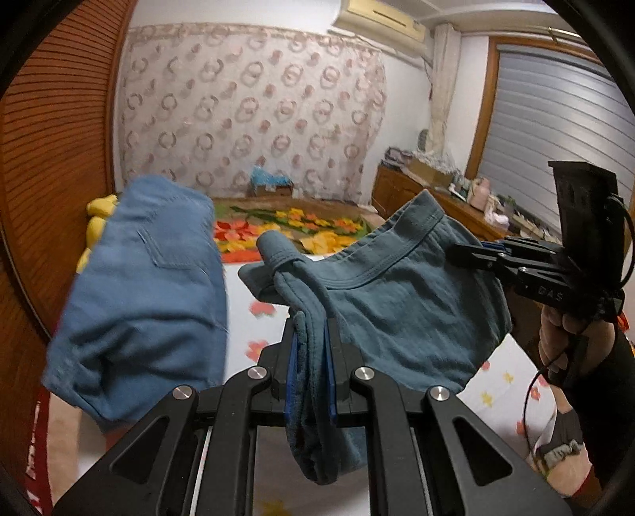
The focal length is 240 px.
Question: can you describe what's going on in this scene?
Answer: a gripper is holding up a teal-blue piece of clothing over a white surface with a colourful floral print, and a folded blue denim item sits to the left. behind them there's a curtain with a ring-like pattern, an air conditioner up on the wall and a window with closed blinds. a hand is visible on the right, near a black device with a cable.

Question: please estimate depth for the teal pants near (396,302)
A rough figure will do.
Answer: 15 centimeters

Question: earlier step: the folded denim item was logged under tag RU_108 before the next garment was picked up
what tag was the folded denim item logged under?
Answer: RU_108

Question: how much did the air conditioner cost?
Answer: can't tell from the photo

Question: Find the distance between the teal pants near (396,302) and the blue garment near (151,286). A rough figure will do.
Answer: 18 centimeters

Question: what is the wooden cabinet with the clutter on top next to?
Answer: the window with the blinds

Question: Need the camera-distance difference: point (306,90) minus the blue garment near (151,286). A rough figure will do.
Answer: 142 centimeters

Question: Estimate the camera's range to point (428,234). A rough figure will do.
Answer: 18 centimeters

